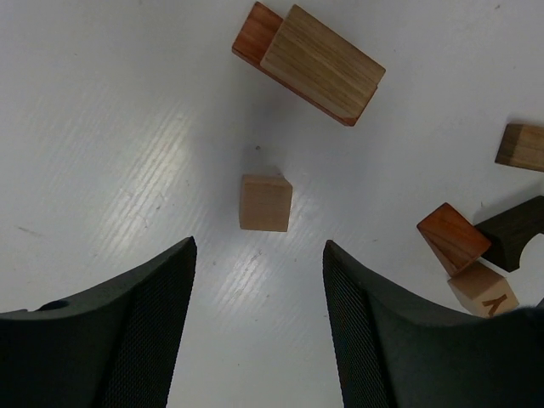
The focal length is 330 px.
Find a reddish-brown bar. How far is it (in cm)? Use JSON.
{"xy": [255, 35], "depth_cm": 19.1}
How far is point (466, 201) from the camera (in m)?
0.252
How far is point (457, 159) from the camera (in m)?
0.242
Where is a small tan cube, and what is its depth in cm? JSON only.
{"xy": [265, 203], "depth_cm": 20.2}
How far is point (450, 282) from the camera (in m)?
0.264
